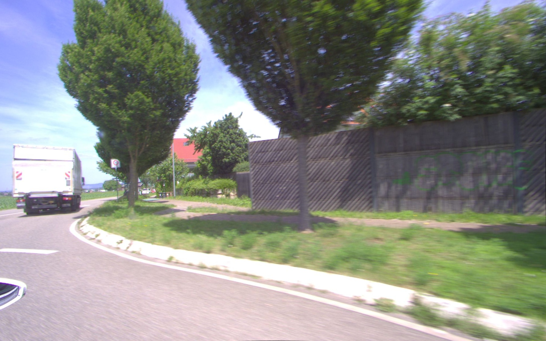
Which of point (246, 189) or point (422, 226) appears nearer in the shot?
point (422, 226)

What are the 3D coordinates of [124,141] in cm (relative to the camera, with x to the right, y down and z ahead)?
(-560, -124, 1053)

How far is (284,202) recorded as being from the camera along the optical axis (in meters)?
11.2

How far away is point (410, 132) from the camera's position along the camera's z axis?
9233 millimetres

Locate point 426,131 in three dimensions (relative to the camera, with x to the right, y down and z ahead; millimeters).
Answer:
(4938, -1368, 9030)

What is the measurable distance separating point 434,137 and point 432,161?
739 mm

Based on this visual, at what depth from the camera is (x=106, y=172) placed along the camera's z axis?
145ft

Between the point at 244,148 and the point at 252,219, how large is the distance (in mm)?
14059

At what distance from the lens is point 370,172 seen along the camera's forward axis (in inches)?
385

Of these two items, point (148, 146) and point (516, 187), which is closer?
point (516, 187)

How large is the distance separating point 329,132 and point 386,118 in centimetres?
433

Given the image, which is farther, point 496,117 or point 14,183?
point 14,183

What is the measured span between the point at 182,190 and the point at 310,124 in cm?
2772

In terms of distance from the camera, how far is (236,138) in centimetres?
2184

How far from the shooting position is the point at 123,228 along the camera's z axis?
7.82 m

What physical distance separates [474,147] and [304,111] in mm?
6144

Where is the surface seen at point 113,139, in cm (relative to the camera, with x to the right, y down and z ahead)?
(-607, -134, 1062)

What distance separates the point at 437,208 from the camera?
352 inches

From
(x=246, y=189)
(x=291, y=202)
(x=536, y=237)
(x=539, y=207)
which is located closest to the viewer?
(x=536, y=237)

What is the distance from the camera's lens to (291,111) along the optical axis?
20.9 ft

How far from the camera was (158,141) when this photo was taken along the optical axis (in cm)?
1117

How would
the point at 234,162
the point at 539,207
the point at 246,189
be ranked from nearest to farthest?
the point at 539,207 → the point at 246,189 → the point at 234,162

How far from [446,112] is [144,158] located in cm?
1074
